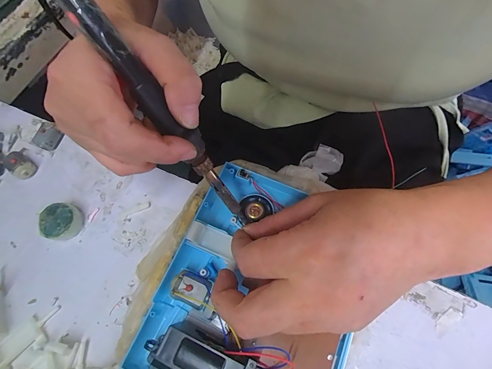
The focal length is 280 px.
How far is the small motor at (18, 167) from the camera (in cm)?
27.7
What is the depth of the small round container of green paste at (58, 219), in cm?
25.3
